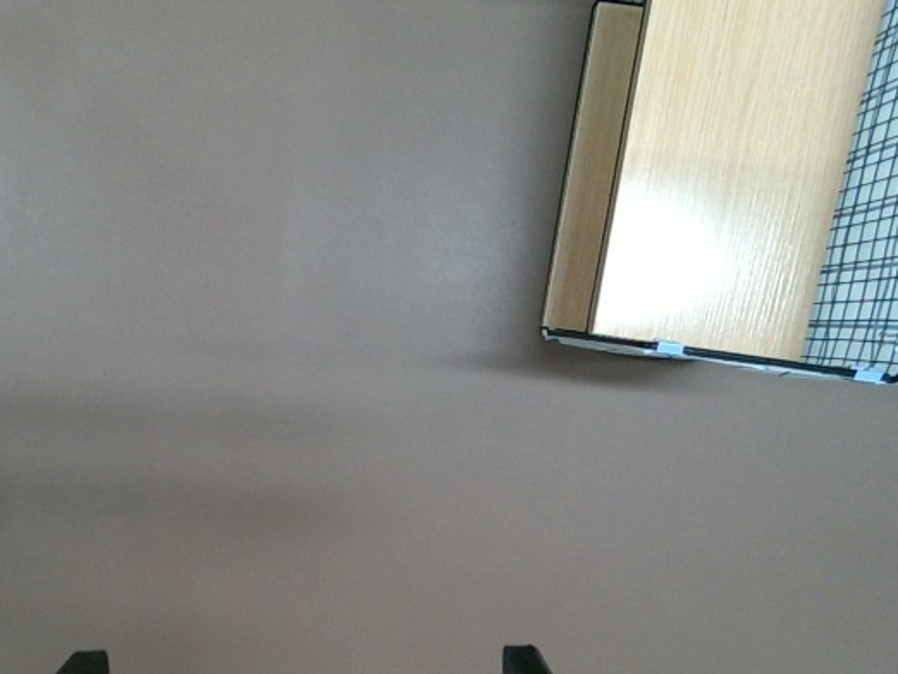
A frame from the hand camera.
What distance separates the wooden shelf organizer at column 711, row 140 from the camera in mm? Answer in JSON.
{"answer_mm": 459}
